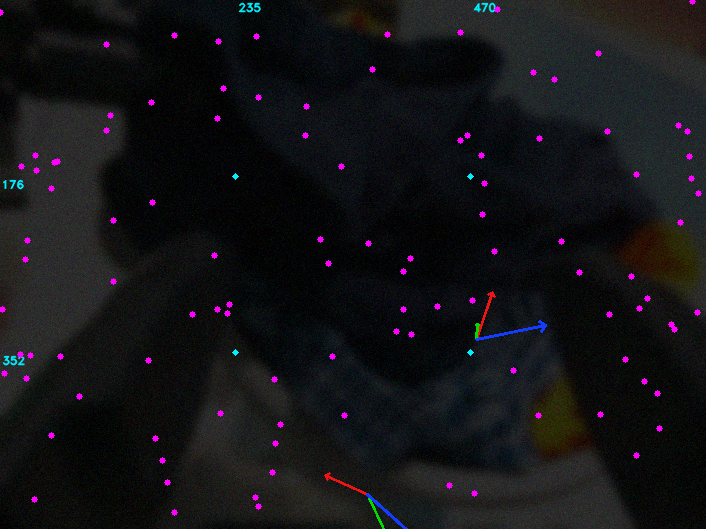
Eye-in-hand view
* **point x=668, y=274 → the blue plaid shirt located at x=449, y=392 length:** 8.0 inches
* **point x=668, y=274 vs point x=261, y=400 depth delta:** 2.8 inches
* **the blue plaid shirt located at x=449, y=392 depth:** 9.3 inches
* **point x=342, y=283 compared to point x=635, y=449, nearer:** point x=635, y=449
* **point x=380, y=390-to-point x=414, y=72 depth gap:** 3.9 inches
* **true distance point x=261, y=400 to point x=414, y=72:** 9.4 inches
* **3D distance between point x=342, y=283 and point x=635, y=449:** 8.4 inches
